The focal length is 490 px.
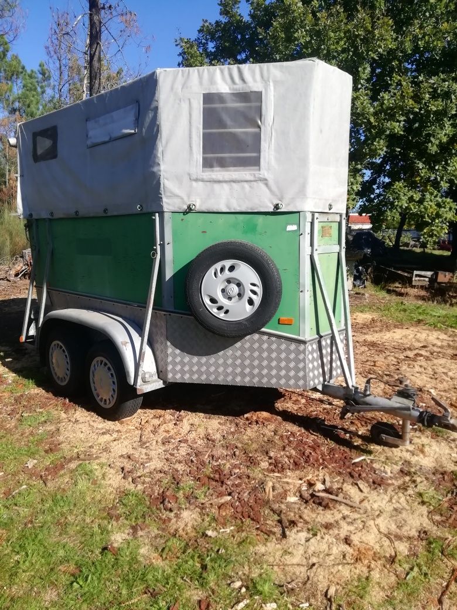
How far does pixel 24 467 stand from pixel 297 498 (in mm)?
2257

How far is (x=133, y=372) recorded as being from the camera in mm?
4453

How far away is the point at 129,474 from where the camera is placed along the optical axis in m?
3.94

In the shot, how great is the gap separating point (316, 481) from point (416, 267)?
12988 millimetres

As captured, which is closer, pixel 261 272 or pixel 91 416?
pixel 261 272

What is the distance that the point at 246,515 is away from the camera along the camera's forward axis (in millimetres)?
3422

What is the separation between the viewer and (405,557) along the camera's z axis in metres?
3.01

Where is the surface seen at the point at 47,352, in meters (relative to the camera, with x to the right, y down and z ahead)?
(-2.14, 0.56, 5.78)

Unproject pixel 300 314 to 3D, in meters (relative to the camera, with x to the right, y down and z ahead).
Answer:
(0.61, 0.08, 4.13)

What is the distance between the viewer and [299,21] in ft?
36.1

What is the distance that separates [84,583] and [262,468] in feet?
5.34

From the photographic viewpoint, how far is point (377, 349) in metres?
7.45

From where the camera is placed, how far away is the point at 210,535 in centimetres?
322

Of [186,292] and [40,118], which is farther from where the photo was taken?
[40,118]

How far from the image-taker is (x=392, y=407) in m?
3.96

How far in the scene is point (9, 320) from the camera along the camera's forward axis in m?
9.32

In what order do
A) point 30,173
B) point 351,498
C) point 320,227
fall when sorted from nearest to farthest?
1. point 351,498
2. point 320,227
3. point 30,173

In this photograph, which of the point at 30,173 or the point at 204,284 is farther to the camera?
the point at 30,173

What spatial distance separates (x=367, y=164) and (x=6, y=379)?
9.64 meters

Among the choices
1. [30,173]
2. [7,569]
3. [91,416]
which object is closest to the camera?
[7,569]

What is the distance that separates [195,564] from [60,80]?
780 inches

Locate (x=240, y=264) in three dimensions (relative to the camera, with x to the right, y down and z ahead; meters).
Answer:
(0.10, -0.33, 4.02)

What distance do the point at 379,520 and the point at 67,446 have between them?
2.73m
